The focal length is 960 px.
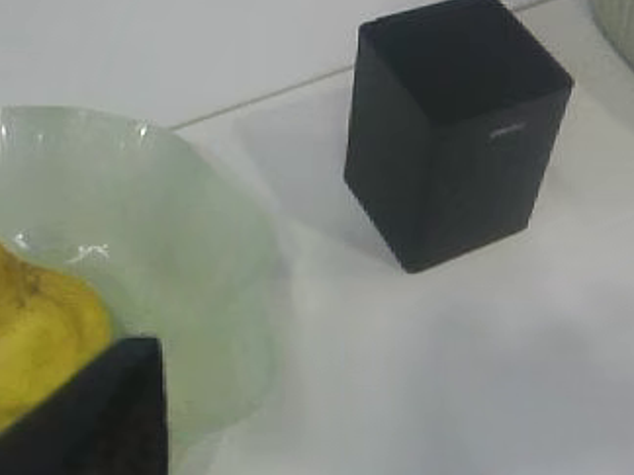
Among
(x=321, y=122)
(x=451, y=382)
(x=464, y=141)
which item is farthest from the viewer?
(x=321, y=122)

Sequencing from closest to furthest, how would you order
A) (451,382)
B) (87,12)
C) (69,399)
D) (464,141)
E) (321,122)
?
1. (69,399)
2. (464,141)
3. (451,382)
4. (321,122)
5. (87,12)

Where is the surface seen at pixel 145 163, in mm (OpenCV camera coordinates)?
(-78, -35, 450)

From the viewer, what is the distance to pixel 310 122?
0.538m

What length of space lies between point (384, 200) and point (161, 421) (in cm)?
35.2

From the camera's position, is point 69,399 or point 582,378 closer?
point 69,399

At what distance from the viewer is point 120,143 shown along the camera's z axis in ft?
1.485

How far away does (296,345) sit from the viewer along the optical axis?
1.471 feet

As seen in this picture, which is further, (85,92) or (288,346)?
(85,92)

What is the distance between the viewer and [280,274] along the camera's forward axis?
473mm

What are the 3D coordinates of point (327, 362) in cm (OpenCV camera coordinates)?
(0.5, 5.6, 44.3)

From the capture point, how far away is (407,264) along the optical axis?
47.2 cm

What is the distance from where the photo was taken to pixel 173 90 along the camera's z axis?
547 mm

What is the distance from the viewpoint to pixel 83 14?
58.2 centimetres

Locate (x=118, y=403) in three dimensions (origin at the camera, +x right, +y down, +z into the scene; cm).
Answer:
(-2.1, 1.7, 10.6)

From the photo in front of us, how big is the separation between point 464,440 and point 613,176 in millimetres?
187

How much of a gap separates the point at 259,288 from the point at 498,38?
0.157 metres

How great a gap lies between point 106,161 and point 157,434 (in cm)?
34.9

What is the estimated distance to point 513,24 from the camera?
43.9 cm

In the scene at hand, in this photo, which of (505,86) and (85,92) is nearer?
(505,86)

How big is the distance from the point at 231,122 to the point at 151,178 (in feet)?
0.318

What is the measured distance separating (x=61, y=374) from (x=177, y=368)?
0.059 m

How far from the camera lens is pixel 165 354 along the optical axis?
1.434 feet
